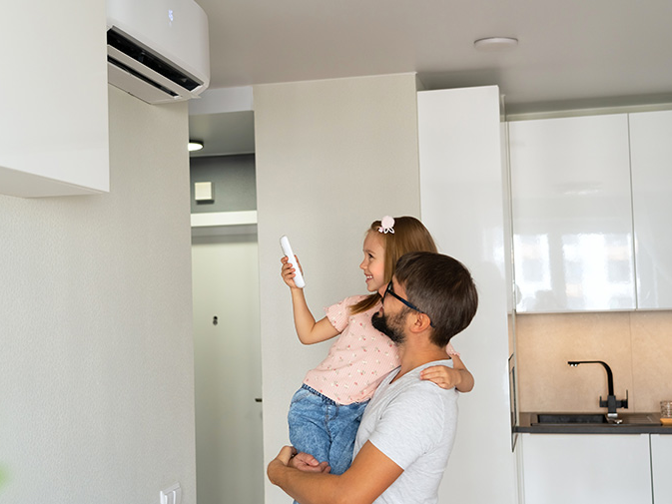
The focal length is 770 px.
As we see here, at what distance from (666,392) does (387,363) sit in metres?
2.66

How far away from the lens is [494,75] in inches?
140

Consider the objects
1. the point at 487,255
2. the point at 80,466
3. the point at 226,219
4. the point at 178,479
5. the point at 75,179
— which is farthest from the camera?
the point at 226,219

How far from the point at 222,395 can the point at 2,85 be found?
3.66 metres

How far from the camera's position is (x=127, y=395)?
2.26m

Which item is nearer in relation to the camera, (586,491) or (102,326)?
(102,326)

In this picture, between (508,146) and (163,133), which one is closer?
(163,133)

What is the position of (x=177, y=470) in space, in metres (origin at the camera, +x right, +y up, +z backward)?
(-0.54, -0.74, -2.59)

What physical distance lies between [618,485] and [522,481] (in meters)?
0.45

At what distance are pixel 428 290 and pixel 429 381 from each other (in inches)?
7.9

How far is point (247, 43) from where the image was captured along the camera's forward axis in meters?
2.95

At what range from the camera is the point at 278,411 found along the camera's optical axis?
3546 millimetres

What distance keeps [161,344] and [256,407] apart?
7.50 ft

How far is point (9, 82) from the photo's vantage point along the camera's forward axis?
1302mm

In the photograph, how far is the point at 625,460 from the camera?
3749mm

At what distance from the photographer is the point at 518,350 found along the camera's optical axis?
441 centimetres

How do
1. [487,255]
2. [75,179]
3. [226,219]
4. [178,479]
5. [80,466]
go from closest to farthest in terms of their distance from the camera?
[75,179]
[80,466]
[178,479]
[487,255]
[226,219]

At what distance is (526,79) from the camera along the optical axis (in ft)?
11.9

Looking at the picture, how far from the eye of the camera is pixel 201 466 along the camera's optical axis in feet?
15.6

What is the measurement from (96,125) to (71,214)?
1.57 feet

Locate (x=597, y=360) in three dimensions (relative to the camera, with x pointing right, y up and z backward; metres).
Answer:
(1.45, -0.60, -4.32)

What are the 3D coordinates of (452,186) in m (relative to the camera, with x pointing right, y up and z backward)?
(0.52, 0.29, -3.45)

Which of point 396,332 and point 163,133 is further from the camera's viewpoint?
point 163,133
